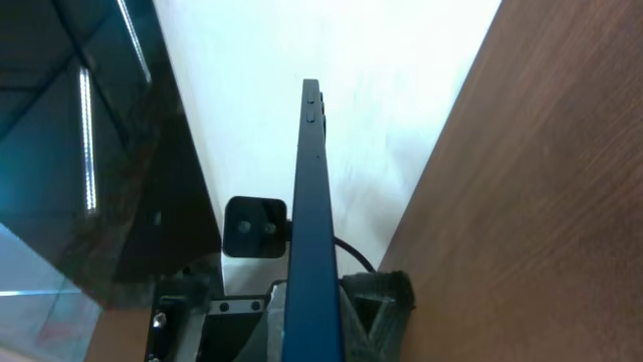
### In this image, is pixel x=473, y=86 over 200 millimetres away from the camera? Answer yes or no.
yes

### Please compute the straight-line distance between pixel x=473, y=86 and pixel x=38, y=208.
137.4 centimetres

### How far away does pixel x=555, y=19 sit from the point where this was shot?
29.3 centimetres

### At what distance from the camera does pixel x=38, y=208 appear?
111.3 centimetres

